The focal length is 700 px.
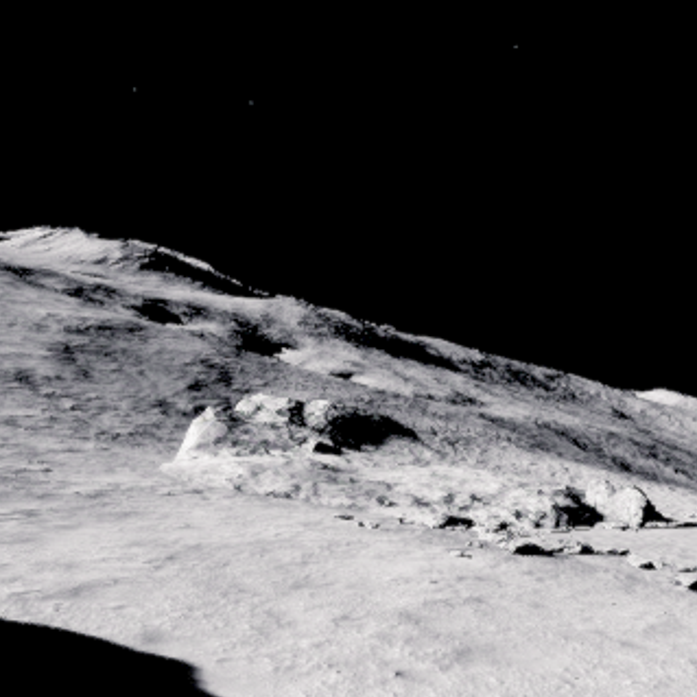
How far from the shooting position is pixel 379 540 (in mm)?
19761

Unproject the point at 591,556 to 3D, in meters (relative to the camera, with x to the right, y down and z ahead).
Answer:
(6.73, 5.77, 20.15)

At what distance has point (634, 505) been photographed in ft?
108

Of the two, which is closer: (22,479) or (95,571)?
(95,571)

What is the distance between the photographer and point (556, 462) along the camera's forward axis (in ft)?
252

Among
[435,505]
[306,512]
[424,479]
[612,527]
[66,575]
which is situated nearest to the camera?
[66,575]

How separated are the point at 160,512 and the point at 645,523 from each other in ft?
73.9

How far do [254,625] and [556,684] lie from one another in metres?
3.98

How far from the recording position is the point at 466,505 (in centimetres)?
3351

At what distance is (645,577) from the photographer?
1683 centimetres

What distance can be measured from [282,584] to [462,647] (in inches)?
158

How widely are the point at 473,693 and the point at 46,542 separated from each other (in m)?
9.71

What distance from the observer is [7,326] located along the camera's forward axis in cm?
7737

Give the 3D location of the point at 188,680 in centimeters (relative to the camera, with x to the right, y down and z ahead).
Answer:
(-170, 352, 765)

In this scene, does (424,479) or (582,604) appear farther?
(424,479)

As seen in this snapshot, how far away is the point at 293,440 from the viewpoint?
46.1 metres

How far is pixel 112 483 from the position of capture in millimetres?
26057

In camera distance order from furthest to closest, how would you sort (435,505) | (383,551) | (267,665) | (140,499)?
1. (435,505)
2. (140,499)
3. (383,551)
4. (267,665)

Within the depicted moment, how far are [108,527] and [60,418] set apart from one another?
106 ft

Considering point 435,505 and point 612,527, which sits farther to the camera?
point 435,505

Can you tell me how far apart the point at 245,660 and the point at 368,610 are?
334cm

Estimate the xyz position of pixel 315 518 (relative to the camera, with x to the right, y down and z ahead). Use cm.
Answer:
(-114, 577, 2413)

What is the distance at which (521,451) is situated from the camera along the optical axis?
265ft
